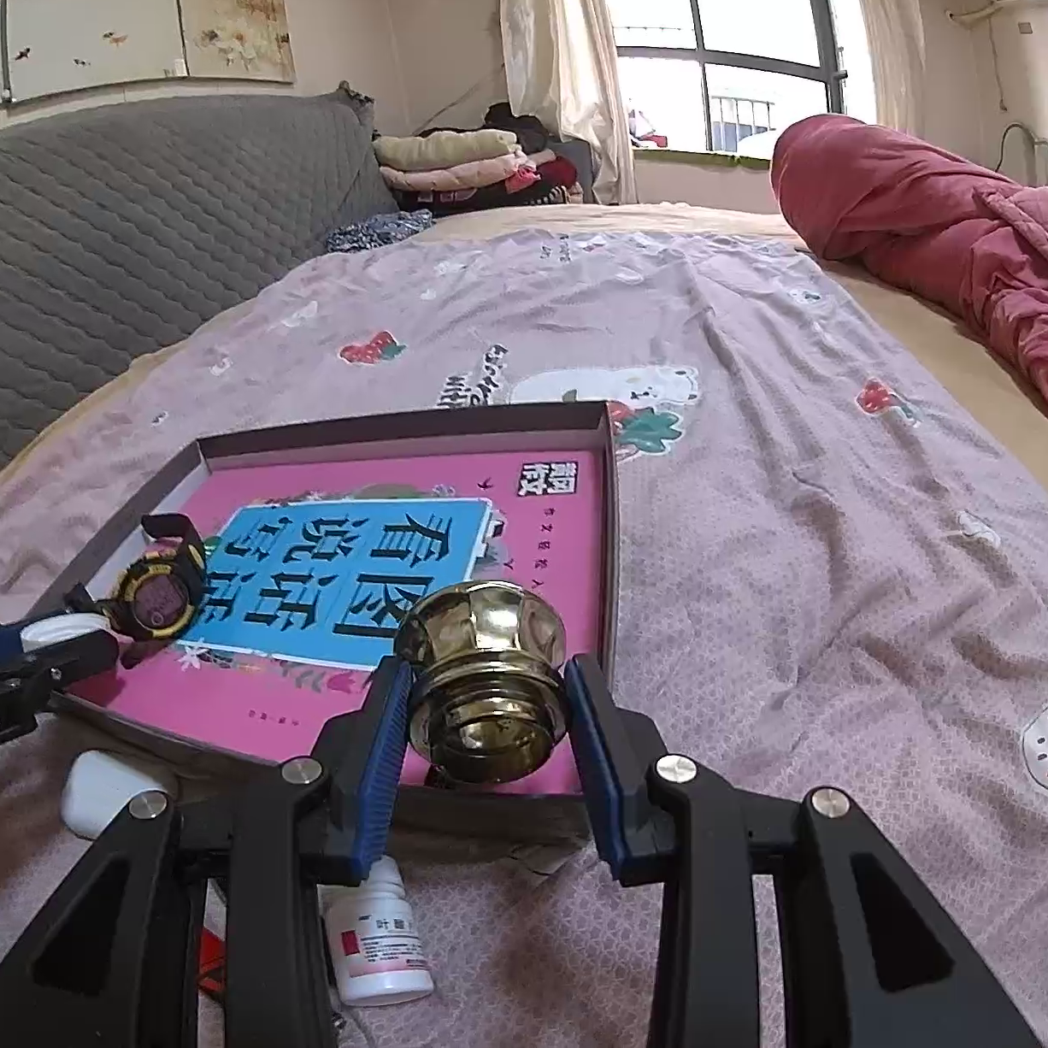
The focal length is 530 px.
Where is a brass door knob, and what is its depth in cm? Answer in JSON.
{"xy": [484, 673], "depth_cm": 10.5}
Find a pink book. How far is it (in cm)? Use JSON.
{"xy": [565, 519], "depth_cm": 25.2}
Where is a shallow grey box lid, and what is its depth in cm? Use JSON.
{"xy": [612, 485], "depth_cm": 22.0}
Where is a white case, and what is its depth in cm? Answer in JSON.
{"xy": [99, 792], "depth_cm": 15.3}
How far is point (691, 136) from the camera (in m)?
2.406
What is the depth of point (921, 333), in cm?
45.2
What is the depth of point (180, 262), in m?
0.797
